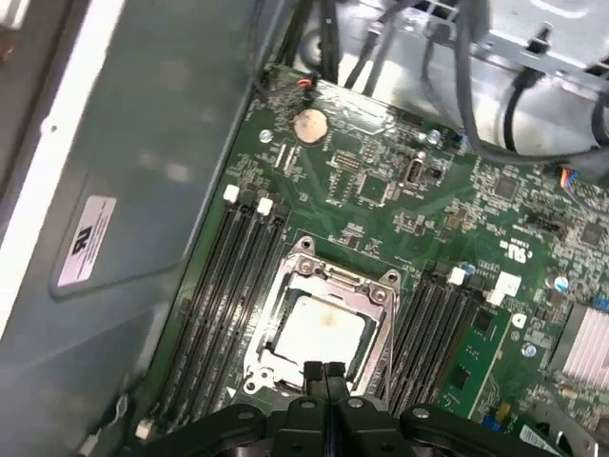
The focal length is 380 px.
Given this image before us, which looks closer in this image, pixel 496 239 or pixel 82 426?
pixel 82 426

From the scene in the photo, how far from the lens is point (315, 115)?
0.727ft

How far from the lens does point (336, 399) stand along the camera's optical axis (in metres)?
0.12

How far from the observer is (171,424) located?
223 millimetres

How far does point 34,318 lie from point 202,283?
4.69 inches

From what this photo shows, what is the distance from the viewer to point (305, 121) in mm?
222

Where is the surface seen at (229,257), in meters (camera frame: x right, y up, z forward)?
(-0.044, -0.015, 0.228)

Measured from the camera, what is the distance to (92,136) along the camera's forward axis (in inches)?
4.07

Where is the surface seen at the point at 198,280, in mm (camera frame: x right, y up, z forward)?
(-62, -29, 227)

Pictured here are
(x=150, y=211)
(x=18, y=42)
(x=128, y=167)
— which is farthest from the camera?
(x=150, y=211)

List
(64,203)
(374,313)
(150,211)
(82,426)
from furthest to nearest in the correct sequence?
(374,313) → (82,426) → (150,211) → (64,203)

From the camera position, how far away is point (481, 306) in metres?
0.21

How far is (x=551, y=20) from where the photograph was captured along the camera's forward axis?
143 mm

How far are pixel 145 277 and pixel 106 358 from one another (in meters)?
0.04

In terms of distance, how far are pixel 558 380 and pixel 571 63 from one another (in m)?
0.18

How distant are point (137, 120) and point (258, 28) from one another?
111mm

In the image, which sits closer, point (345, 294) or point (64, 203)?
point (64, 203)

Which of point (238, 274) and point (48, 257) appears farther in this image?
point (238, 274)

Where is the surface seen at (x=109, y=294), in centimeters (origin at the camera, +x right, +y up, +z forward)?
(-7.8, -2.5, 15.2)

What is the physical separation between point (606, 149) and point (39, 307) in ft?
0.89

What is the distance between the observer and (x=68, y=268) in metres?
0.12

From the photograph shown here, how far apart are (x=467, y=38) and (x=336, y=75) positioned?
95mm

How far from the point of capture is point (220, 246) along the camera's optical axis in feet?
0.74
